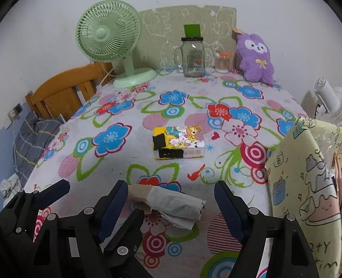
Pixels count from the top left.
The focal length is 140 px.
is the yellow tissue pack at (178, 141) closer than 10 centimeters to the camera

No

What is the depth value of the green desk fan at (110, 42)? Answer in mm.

Roughly 302 millimeters from the viewpoint.

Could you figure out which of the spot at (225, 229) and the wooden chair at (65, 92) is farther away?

It would be the wooden chair at (65, 92).

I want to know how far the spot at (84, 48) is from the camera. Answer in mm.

It's about 319 millimeters away.

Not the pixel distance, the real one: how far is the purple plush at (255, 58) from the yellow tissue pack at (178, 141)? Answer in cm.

My estimate is 41.9 centimeters.

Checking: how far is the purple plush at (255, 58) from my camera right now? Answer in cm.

Roughly 35.0 centimeters from the viewpoint.

